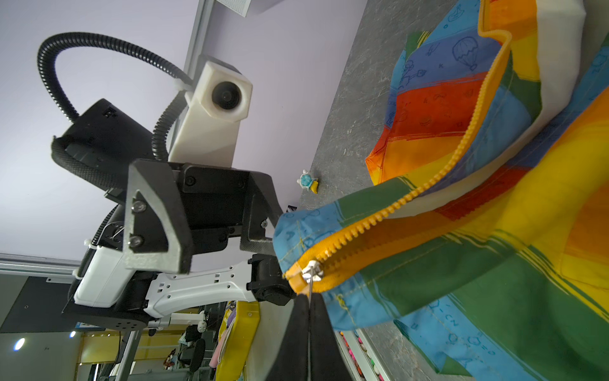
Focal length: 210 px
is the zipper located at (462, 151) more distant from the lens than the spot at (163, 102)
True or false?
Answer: False
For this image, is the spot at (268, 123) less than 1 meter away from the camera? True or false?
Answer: True
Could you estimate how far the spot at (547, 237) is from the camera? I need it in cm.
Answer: Depth: 13.6 centimeters.
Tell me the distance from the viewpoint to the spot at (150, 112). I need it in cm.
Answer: 54.5 centimeters.
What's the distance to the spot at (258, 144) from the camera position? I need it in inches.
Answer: 25.5 inches from the camera.
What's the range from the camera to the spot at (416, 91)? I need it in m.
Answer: It's 0.264 meters away.
